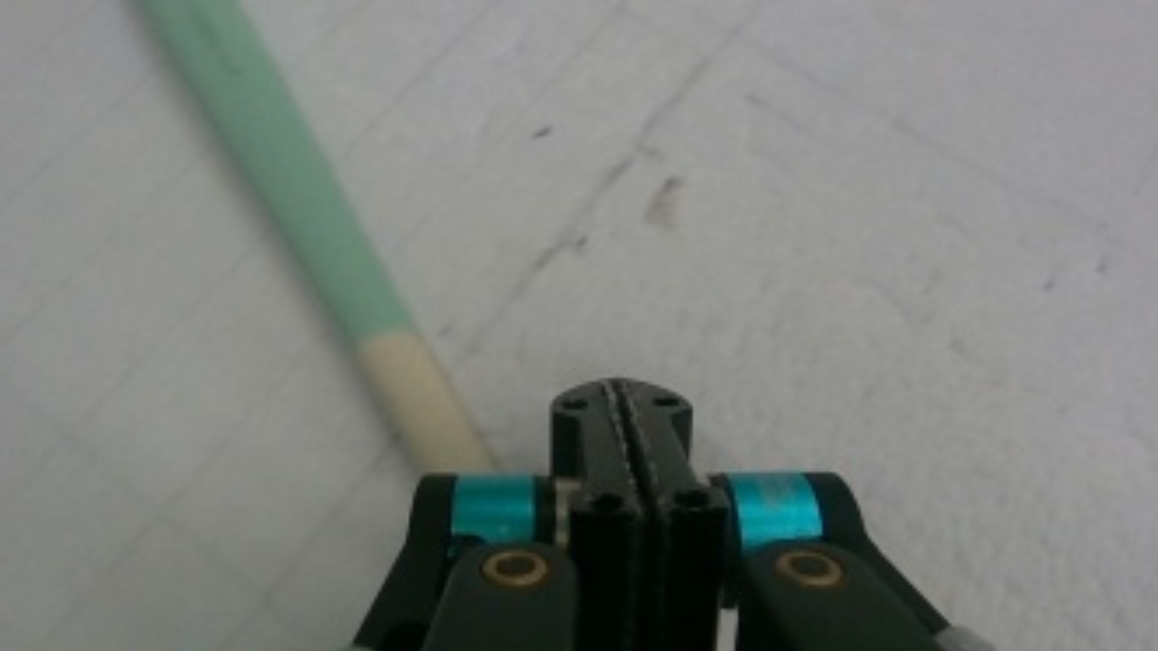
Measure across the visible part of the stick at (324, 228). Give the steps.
Actual size ~ 1.2 cm
Edge pixels: (288, 250), (351, 213)
Apparent size = sqrt((351 - 288)**2 + (250 - 213)**2) = 73 px
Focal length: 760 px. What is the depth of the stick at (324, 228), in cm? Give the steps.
Distance = focal length * actual size / apparent size = 760 * 1.2 / 73 = 12.5 cm
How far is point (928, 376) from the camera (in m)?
0.121
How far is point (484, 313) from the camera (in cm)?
12.3
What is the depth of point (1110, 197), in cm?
13.4
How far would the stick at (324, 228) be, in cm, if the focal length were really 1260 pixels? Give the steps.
Distance = focal length * actual size / apparent size = 1260 * 1.2 / 73 = 20.7 cm
